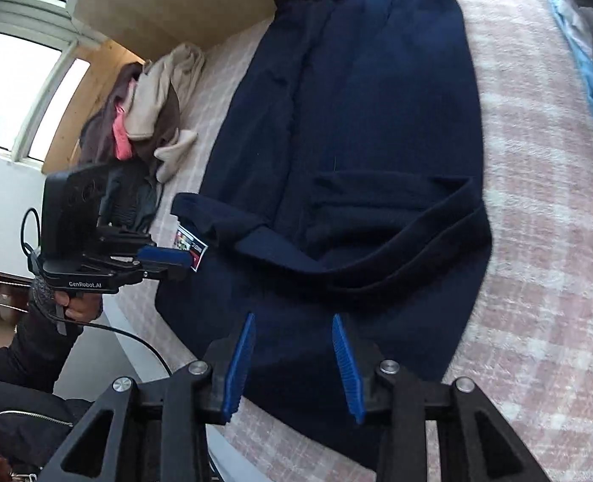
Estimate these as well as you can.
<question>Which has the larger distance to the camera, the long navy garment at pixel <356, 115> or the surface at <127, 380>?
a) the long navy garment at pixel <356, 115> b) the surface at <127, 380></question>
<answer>a</answer>
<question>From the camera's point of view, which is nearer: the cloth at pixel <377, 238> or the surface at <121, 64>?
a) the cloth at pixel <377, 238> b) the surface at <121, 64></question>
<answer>a</answer>
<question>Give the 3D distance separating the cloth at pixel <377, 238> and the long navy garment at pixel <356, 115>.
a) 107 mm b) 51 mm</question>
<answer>a</answer>
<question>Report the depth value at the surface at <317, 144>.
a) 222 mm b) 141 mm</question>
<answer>a</answer>
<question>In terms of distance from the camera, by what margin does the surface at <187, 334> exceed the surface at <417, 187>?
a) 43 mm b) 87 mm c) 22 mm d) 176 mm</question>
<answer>b</answer>
